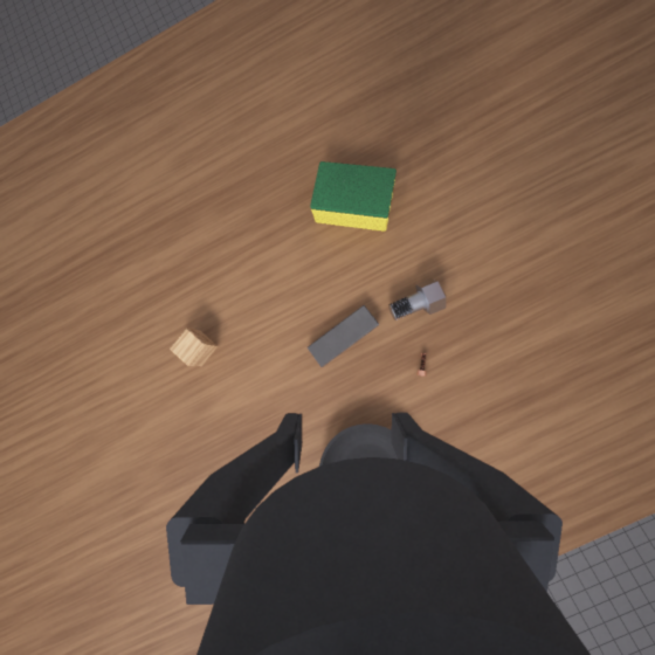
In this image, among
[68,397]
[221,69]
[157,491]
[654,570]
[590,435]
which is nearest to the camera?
[590,435]

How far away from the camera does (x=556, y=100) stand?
348 millimetres

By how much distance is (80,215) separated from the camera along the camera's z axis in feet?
1.343

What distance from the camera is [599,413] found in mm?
299

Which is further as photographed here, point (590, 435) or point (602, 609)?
point (602, 609)

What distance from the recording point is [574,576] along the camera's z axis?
79.0 centimetres

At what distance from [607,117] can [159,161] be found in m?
0.539

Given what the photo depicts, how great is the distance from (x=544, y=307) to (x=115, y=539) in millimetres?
537

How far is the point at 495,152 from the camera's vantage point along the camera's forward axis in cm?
34.8

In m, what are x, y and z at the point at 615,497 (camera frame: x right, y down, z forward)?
(0.274, 0.161, 0.288)

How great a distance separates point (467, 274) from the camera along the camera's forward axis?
33.4 cm

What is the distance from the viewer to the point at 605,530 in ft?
0.937

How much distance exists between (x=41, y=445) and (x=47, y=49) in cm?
179.2

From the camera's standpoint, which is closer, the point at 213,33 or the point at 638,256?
the point at 638,256

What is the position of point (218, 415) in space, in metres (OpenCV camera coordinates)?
(-0.125, 0.101, 0.348)

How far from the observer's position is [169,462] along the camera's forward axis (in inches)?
13.69

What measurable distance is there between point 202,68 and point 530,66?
417 mm
